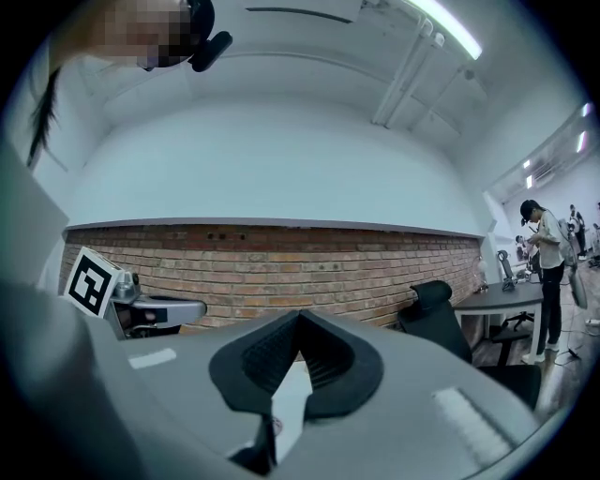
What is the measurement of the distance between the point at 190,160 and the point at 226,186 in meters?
0.411

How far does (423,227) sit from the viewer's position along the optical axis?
2.892ft

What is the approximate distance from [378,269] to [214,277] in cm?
99.0

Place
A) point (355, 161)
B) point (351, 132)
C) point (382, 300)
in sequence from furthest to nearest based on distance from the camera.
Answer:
point (351, 132), point (355, 161), point (382, 300)

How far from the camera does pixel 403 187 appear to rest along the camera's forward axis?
3.243 feet

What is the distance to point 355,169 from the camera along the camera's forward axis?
0.939 m

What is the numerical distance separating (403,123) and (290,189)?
7.465 ft

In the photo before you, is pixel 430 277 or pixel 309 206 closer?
pixel 309 206

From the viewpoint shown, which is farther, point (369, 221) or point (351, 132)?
point (351, 132)

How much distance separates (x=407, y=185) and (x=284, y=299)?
1.311m

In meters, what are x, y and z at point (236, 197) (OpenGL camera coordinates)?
(-0.343, 0.226, -0.710)

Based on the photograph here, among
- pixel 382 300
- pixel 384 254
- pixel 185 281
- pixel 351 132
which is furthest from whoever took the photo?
pixel 351 132

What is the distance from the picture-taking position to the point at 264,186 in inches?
29.90

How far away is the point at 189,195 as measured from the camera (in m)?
0.675

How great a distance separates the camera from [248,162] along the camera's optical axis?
80.5 cm

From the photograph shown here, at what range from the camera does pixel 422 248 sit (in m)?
0.988

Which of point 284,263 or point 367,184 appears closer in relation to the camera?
point 284,263

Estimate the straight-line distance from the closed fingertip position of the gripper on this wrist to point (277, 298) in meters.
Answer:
0.661

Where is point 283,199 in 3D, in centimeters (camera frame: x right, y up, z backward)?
(-9.1, 21.6, -74.8)

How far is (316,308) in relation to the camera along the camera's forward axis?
2.346 feet

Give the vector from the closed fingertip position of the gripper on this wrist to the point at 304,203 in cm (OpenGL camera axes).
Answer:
(2.8, 24.5, -65.2)

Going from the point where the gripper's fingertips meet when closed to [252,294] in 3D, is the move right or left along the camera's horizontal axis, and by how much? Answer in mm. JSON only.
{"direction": "left", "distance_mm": 241}

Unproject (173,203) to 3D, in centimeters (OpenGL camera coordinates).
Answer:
(-72.9, 20.3, -64.4)

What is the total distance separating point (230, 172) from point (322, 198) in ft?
1.911

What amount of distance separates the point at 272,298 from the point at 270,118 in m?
1.421

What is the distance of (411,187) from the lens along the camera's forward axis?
3.329 feet

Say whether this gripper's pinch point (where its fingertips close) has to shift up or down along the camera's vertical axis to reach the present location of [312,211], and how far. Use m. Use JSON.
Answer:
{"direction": "up", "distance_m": 0.202}
